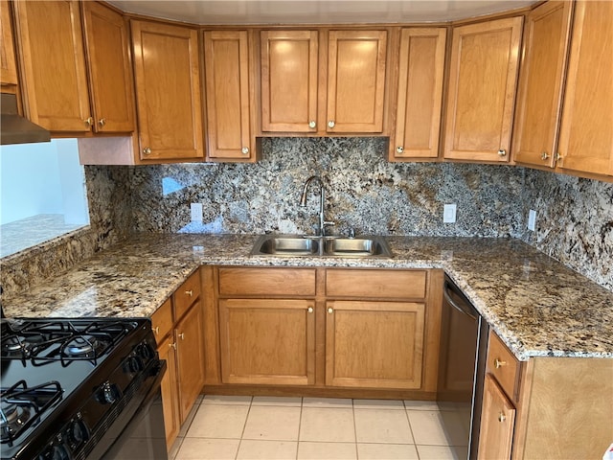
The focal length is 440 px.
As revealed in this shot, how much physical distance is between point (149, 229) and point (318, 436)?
1.70m

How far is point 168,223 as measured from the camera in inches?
118

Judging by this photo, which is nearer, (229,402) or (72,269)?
(72,269)

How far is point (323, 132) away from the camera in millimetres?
2574

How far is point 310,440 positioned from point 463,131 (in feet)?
6.07

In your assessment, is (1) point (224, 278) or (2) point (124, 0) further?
(1) point (224, 278)

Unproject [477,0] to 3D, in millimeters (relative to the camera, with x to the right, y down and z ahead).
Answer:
(791, -1061, 2043)

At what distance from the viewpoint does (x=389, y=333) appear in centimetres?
251

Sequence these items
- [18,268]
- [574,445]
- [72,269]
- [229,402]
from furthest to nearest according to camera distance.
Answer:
[229,402] → [72,269] → [18,268] → [574,445]

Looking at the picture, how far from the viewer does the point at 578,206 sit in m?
2.18

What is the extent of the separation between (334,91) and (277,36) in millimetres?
436

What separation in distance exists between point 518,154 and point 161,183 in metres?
2.16

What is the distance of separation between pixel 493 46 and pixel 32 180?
2469 mm

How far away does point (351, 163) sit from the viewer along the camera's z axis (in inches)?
113

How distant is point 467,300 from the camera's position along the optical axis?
1991 millimetres

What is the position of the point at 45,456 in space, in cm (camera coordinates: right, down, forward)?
(-59, 51, 100)

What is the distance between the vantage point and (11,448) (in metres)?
0.94

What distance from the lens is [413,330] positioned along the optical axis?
2.49m

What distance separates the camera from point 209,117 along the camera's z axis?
2572mm

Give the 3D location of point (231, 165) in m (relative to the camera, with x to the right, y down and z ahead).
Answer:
(-0.50, -0.43, 2.91)

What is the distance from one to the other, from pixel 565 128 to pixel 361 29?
121 centimetres

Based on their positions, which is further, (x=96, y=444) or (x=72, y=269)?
(x=72, y=269)

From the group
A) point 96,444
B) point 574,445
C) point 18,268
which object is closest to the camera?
point 96,444
